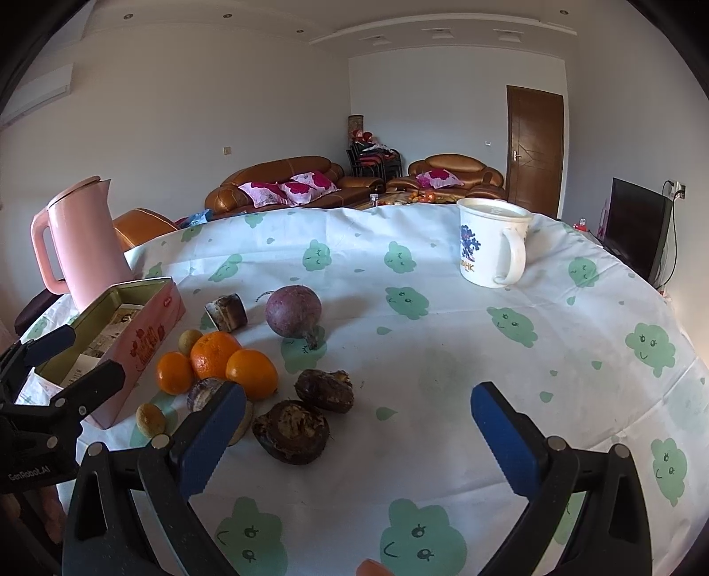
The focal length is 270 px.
From the lens, point (418, 402) is about 0.18 m away.
From the lens, point (488, 97) is about 2.75 m away.
From the lens, point (522, 162) is about 3.06 m away.
From the lens, point (399, 190) is about 3.24 m away.
From the lens, point (416, 492) is about 0.12 m away.
From the lens, point (240, 143) is about 2.48 m away.
The picture puts point (410, 461) at a depth of 0.14 m.
The vector from point (399, 190) to point (240, 143) has a length of 2.04 m.
